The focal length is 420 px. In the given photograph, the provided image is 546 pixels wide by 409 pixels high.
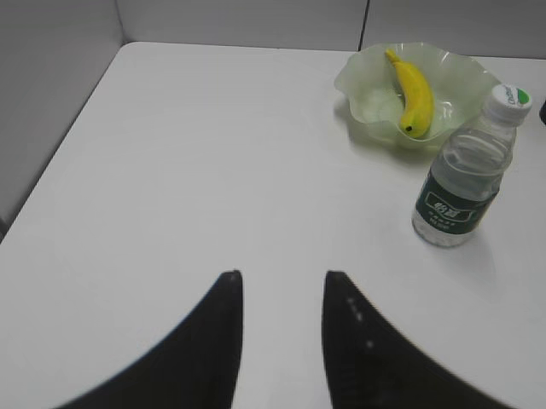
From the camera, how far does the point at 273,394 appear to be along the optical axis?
331 mm

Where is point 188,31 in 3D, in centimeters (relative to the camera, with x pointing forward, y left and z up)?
(69.0, 13.7, 25.7)

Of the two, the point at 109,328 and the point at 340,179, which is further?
the point at 340,179

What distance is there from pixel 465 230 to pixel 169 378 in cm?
39.0

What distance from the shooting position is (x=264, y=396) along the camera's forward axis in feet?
1.084

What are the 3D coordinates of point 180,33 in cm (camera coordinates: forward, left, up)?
(69.3, 15.2, 25.6)

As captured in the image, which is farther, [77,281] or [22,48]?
[22,48]

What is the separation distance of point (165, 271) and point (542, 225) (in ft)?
1.292

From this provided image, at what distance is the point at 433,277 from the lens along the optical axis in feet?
1.330

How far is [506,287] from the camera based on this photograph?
39.9 centimetres

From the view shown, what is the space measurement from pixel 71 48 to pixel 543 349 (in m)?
0.613

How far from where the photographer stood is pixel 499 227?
0.448m

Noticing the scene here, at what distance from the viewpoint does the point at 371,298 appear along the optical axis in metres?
0.388

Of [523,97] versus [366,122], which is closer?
[523,97]

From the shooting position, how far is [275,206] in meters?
0.462

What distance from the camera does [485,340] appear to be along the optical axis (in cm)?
36.4

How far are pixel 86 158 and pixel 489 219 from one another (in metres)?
0.466

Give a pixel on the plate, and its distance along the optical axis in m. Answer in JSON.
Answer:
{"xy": [461, 73], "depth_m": 0.582}
